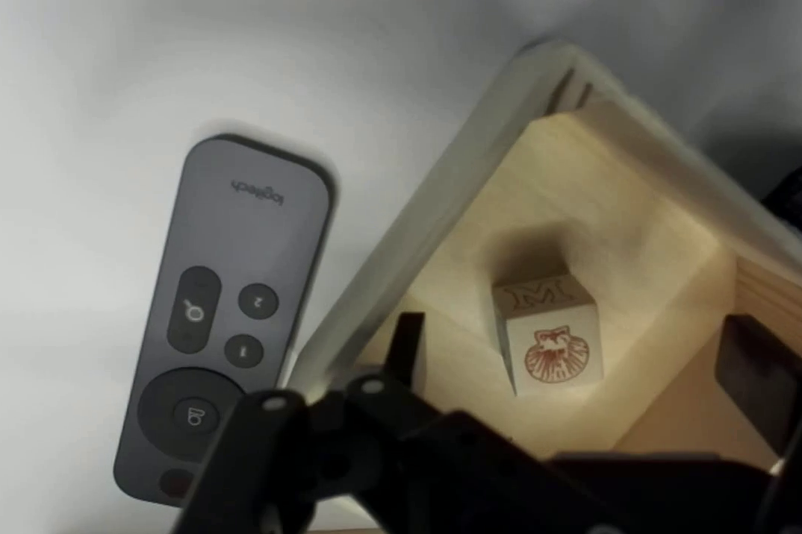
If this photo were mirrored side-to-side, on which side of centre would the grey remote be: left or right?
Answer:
right
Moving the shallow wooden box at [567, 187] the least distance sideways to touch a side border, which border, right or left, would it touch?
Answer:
right
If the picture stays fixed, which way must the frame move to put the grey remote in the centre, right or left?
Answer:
left
